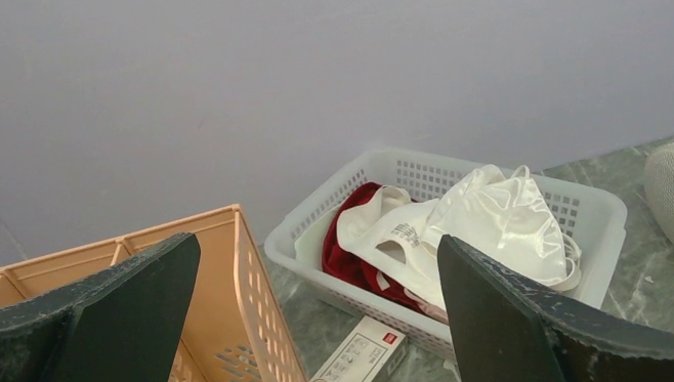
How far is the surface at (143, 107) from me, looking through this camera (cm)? 57.4
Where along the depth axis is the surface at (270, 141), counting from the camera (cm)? 63.0
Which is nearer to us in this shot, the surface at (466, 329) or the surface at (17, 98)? surface at (466, 329)
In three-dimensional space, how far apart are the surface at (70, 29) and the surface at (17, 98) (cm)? 11.5
